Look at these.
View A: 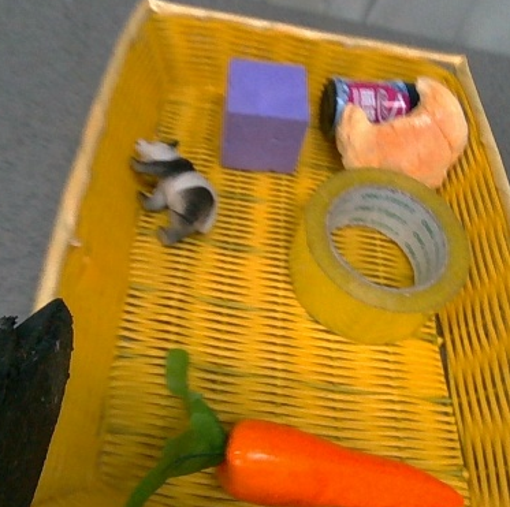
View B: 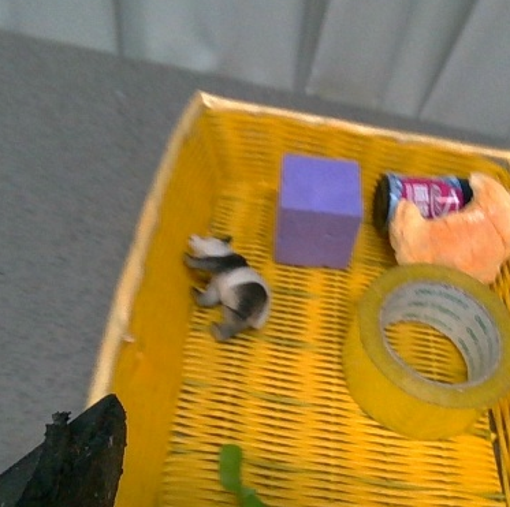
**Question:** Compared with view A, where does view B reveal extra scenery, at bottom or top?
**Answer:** top

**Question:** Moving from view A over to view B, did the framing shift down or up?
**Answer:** up

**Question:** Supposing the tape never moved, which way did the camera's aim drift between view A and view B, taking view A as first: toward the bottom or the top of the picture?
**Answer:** the top

